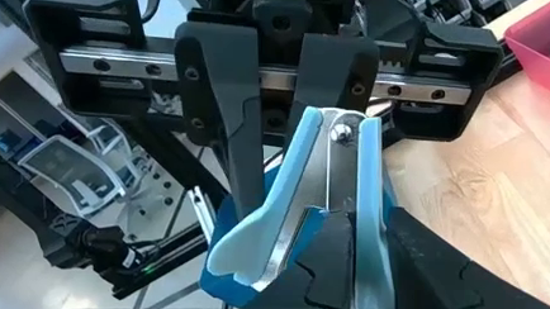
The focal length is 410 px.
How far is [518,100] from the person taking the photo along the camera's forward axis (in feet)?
1.579

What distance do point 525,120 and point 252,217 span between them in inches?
17.97

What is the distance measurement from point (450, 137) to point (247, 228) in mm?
132

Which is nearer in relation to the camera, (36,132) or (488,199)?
(488,199)

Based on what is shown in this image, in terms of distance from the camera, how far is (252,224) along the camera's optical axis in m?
0.107

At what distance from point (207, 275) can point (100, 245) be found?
301 millimetres

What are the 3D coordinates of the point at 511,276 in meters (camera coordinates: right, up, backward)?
(0.201, -0.104, -0.326)

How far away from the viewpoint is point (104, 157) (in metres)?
3.647

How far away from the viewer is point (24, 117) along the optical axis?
15.259 feet

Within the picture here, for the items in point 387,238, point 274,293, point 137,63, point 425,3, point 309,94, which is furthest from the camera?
point 425,3

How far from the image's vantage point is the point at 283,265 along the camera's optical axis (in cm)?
10.6

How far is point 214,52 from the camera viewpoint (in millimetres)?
150

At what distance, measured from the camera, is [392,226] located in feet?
0.295

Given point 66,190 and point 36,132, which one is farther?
point 36,132

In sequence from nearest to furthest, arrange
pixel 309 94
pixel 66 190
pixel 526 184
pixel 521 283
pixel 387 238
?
pixel 387 238 < pixel 309 94 < pixel 521 283 < pixel 526 184 < pixel 66 190

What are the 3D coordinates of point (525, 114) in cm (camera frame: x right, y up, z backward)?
(29.7, 4.8, -45.6)

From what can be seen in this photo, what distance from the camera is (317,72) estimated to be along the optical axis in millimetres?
151

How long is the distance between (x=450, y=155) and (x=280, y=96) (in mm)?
385

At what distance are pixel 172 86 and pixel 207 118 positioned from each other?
3.0 cm

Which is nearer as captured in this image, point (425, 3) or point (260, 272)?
point (260, 272)

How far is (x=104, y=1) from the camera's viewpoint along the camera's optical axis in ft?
0.518

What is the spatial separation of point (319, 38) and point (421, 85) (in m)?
0.053

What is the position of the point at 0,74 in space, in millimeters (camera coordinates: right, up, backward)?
(-2895, 857, -4742)
